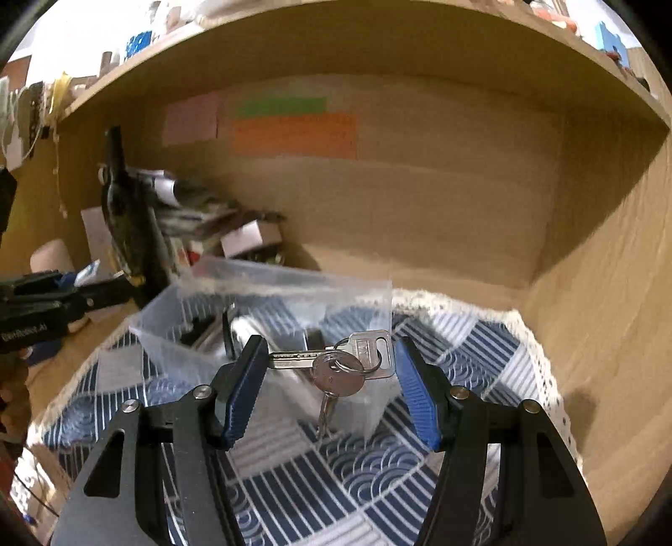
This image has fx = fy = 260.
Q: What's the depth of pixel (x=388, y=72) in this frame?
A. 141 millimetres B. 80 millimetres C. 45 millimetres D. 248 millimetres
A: D.
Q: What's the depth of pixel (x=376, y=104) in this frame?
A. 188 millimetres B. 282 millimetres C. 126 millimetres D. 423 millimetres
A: B.
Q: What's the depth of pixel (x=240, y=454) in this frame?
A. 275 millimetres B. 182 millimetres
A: B.
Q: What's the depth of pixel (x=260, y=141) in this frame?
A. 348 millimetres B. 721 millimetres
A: A.
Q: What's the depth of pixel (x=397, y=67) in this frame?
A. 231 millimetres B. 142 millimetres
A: A.
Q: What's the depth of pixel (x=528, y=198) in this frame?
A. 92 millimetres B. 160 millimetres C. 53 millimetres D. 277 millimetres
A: D.
